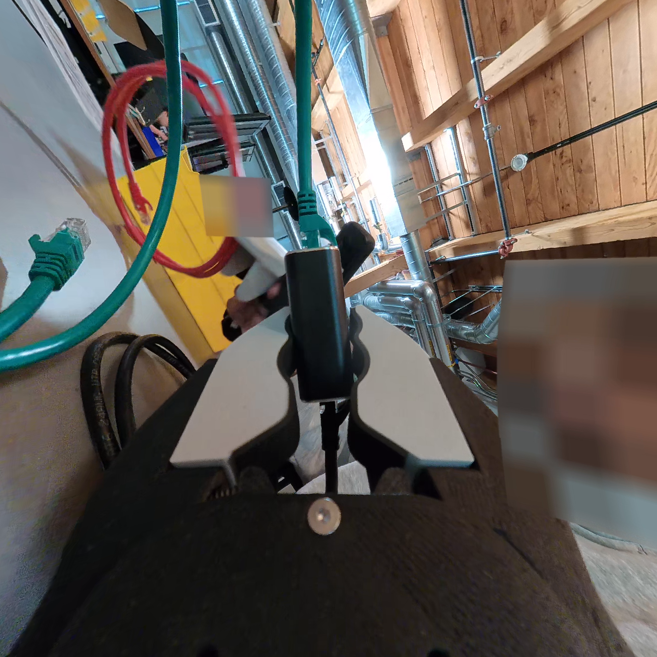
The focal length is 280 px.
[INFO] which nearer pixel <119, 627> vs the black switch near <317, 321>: pixel <119, 627>
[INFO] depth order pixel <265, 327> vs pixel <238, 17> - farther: pixel <238, 17>
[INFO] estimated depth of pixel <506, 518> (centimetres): 5
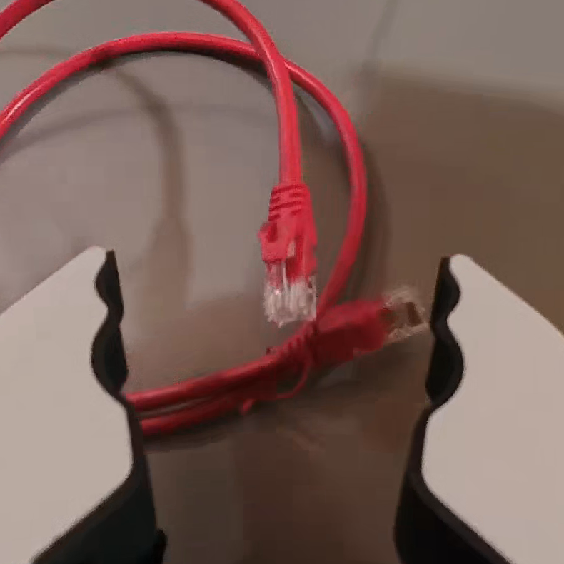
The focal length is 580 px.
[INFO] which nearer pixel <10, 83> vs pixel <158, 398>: pixel <158, 398>
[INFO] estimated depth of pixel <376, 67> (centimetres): 22
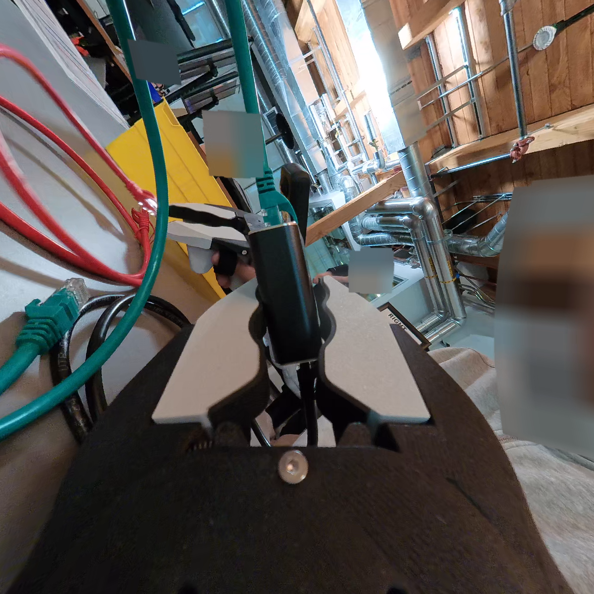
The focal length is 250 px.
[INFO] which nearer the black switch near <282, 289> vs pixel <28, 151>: black switch near <282, 289>
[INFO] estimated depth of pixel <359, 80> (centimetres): 359
